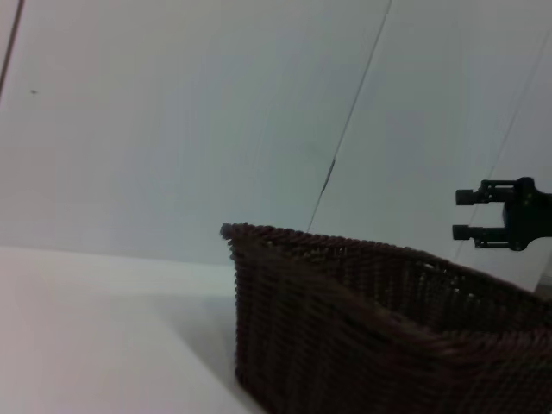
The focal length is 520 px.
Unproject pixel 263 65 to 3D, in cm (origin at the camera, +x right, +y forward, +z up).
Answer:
(-0.7, 50.8, 13.8)

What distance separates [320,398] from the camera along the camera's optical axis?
1.039 ft

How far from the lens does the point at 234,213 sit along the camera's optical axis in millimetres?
555

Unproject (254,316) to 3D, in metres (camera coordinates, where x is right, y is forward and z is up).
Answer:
(-0.011, 0.357, -0.073)

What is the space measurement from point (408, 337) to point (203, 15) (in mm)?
329

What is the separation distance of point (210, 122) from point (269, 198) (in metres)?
0.113

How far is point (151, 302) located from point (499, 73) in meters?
0.512

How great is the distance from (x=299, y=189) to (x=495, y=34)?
310 mm

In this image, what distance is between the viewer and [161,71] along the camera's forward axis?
46.2cm

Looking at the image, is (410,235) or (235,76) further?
(410,235)

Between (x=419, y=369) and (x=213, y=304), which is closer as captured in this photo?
(x=419, y=369)

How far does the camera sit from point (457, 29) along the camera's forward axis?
0.610m

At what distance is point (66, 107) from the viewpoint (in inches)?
17.19

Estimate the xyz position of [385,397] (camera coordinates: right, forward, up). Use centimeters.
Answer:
(6.1, 28.3, -10.0)

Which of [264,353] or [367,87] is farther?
[367,87]

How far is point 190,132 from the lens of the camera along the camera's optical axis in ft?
1.630

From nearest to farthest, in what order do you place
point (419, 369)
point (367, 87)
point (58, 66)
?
1. point (419, 369)
2. point (58, 66)
3. point (367, 87)

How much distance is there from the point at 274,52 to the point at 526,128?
0.416m

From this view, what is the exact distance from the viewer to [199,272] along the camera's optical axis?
549 millimetres

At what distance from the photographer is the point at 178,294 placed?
48.5 centimetres

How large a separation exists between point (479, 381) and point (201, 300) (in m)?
0.274

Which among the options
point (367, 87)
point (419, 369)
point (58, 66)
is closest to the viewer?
point (419, 369)

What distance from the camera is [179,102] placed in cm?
48.1
